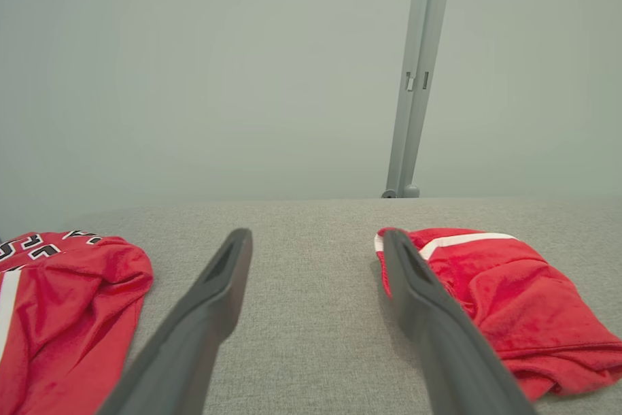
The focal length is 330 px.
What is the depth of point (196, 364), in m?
0.067
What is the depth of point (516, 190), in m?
0.835
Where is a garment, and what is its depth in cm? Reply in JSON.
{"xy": [566, 358], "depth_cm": 22.2}
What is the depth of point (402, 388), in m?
0.230
